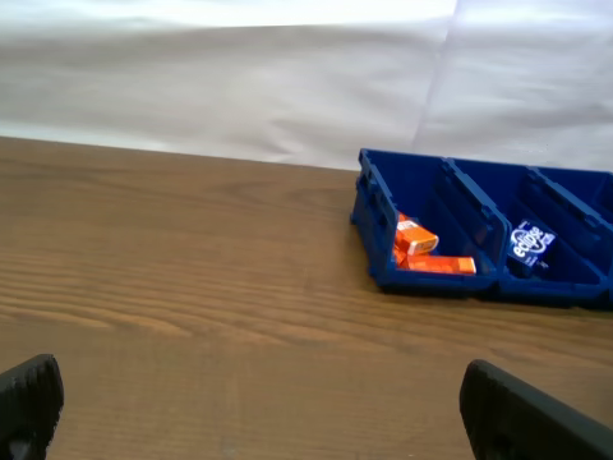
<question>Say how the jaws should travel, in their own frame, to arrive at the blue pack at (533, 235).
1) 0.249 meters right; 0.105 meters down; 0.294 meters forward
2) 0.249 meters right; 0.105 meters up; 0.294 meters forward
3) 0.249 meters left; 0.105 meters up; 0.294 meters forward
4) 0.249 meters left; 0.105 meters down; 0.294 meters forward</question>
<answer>1)</answer>
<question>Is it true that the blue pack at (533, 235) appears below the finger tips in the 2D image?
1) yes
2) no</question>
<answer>2)</answer>
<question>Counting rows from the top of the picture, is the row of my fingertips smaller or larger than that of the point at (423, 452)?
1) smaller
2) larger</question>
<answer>1)</answer>
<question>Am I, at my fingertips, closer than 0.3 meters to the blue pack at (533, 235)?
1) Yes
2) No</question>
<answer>2)</answer>
